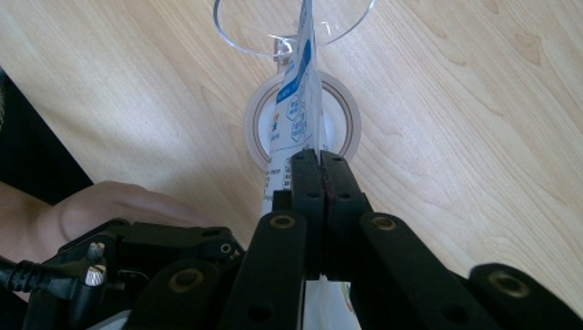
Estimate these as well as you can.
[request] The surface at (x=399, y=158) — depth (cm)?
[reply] The surface at (x=399, y=158) sits about 30 centimeters away.
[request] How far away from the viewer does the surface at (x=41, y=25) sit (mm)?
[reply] Depth: 281 millimeters.
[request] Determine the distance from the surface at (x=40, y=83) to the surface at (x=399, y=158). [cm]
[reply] 35 centimeters
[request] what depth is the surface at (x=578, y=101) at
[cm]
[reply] Somewhere near 30 centimeters.
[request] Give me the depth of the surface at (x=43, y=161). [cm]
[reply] The camera is 30 centimeters from the surface at (x=43, y=161).
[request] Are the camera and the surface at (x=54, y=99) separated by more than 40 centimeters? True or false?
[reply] False.
